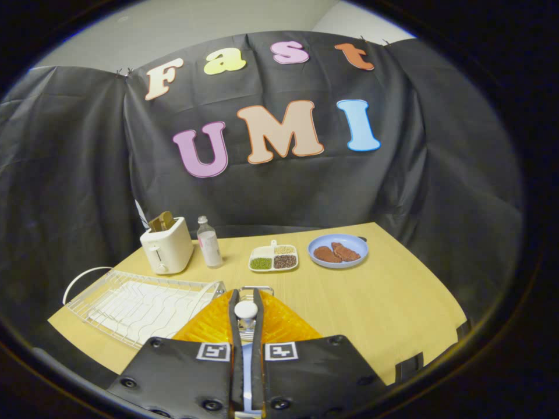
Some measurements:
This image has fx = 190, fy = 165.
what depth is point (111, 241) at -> 69.6 cm
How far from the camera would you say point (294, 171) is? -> 86.6 cm
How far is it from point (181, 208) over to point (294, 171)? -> 65.1 cm
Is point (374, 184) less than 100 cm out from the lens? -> yes
